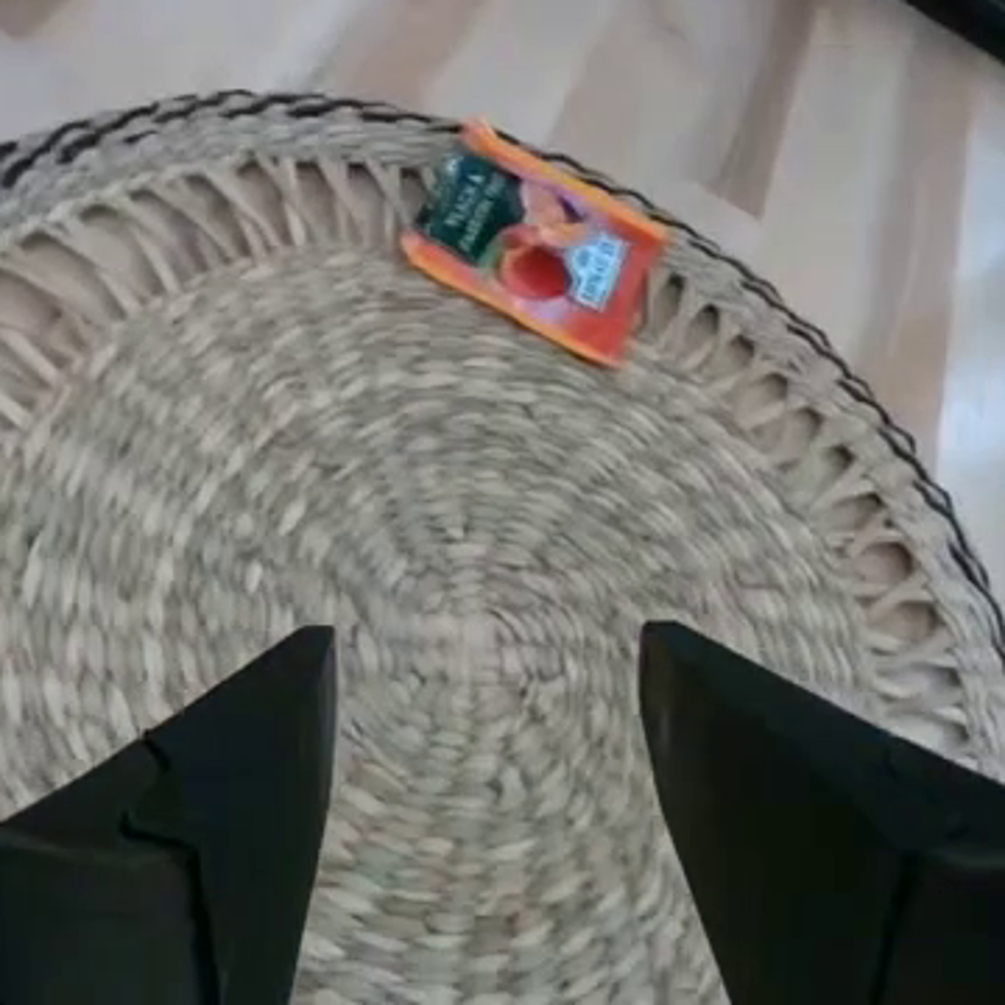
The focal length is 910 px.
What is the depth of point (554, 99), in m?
0.329
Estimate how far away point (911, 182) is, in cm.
38.1
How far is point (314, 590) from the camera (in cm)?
22.2
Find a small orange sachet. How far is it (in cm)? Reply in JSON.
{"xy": [523, 235], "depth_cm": 28.4}
